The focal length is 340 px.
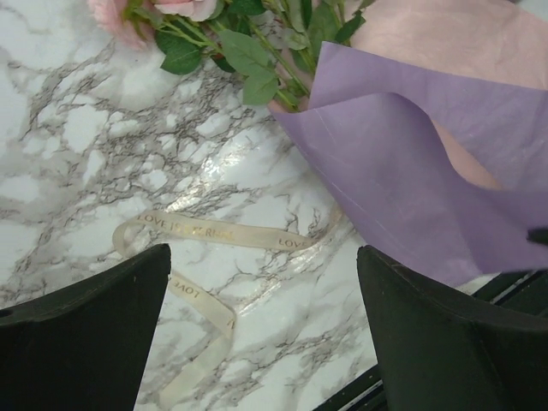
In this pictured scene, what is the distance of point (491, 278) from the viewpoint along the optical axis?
1.413 feet

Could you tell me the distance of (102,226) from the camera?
15.39 inches

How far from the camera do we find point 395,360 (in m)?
0.10

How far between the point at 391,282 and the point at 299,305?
0.33 m

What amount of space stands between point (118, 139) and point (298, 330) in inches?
12.43

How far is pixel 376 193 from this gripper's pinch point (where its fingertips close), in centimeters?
23.9

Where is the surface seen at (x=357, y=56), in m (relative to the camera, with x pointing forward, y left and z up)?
(0.341, -0.083, 0.157)

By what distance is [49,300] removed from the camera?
0.09 metres

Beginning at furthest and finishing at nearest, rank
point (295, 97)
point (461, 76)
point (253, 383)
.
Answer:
1. point (253, 383)
2. point (461, 76)
3. point (295, 97)

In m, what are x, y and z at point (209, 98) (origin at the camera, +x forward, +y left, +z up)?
(0.377, 0.075, 0.126)

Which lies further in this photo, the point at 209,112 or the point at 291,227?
the point at 291,227

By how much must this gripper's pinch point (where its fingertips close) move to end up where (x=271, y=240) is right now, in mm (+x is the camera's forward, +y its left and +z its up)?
(255, 0, -18)

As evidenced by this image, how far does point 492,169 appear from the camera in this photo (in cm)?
40.8

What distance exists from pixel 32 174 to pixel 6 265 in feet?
0.38

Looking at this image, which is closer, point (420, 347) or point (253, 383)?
point (420, 347)

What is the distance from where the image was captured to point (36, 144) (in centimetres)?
37.3

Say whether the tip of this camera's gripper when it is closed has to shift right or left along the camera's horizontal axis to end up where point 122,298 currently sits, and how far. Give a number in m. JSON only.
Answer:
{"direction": "left", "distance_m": 0.042}

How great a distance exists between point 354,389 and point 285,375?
0.311 feet

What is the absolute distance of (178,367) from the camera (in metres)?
0.42

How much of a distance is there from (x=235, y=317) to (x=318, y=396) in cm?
15.7

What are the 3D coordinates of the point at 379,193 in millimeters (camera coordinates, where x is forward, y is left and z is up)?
(356, -110, 18)

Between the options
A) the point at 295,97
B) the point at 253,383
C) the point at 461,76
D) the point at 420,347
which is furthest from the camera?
the point at 253,383

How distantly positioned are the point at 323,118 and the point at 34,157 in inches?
12.76

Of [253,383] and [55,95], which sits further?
[253,383]

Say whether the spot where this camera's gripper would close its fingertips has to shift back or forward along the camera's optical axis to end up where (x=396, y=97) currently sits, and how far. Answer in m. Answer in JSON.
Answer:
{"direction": "forward", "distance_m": 0.169}

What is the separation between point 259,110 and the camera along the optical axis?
382mm

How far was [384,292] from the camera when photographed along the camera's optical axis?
11.4 centimetres
